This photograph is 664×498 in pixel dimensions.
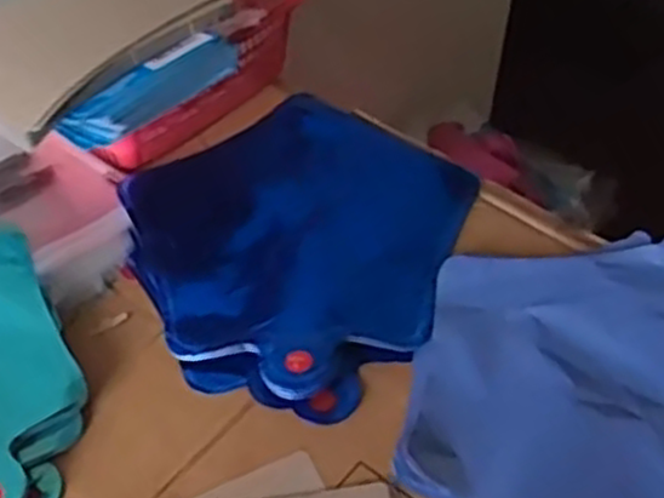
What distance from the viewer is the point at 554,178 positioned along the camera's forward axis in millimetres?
1192

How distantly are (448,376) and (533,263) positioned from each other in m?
0.110

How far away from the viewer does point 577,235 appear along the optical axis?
0.621 metres

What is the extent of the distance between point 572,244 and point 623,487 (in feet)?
0.638

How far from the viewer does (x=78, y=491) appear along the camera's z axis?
0.485 meters

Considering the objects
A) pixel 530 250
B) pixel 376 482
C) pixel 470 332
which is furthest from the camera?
pixel 530 250

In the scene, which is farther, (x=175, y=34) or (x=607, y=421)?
(x=175, y=34)

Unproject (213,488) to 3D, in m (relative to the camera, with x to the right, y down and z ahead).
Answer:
(-0.067, 0.138, 0.483)

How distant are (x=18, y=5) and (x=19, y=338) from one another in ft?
0.770

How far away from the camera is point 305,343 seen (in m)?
0.529

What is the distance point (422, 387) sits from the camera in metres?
0.517

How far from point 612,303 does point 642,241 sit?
2.65 inches

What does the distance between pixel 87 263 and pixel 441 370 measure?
10.17 inches

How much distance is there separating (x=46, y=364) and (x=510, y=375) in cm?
28.2

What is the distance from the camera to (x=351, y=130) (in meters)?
0.698

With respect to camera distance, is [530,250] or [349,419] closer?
[349,419]

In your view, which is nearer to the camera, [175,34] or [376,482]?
[376,482]

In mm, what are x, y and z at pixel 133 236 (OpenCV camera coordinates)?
(-137, -6, 615)

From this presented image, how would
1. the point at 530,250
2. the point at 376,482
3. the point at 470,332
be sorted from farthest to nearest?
the point at 530,250, the point at 470,332, the point at 376,482

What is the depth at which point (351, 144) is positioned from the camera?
0.682 meters

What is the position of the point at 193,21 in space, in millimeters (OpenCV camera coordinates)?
(-90, -146, 598)

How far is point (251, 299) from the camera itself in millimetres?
551

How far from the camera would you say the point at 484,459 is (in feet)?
1.590
